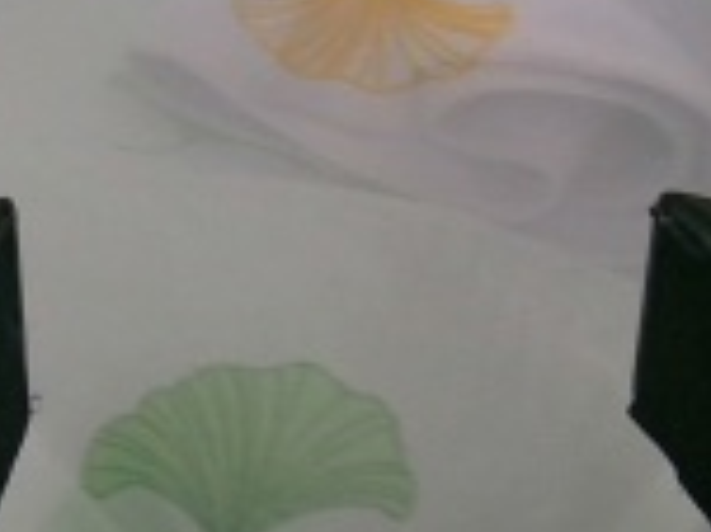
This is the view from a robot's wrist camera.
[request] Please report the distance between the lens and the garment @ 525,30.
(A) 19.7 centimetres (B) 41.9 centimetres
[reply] A
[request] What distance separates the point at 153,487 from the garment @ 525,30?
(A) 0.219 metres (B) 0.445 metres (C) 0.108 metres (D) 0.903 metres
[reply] C
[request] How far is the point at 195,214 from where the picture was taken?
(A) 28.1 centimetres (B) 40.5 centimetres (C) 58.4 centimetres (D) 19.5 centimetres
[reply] D
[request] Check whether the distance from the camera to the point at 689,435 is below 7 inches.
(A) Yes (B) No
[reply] A
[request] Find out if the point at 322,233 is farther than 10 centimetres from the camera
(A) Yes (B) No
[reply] A
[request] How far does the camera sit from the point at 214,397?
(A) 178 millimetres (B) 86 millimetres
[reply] A
